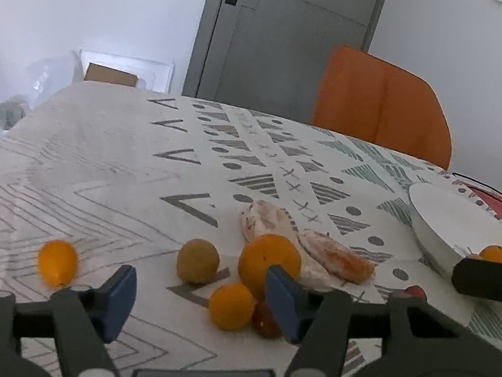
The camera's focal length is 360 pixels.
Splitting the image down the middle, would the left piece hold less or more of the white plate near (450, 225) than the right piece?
Less.
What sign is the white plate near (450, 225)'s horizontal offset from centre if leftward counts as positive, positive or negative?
Negative.
